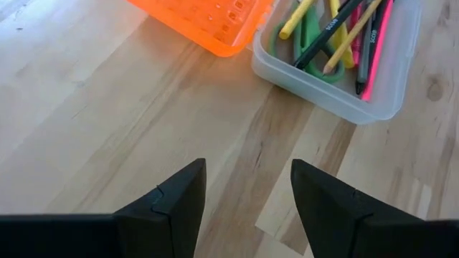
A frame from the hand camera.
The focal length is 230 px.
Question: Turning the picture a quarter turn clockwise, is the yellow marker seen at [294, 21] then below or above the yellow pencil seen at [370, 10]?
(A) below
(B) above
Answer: (B)

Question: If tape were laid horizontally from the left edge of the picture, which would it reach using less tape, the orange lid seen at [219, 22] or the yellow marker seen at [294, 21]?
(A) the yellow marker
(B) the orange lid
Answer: (B)

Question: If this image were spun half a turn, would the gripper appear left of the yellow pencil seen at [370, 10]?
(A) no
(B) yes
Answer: (A)

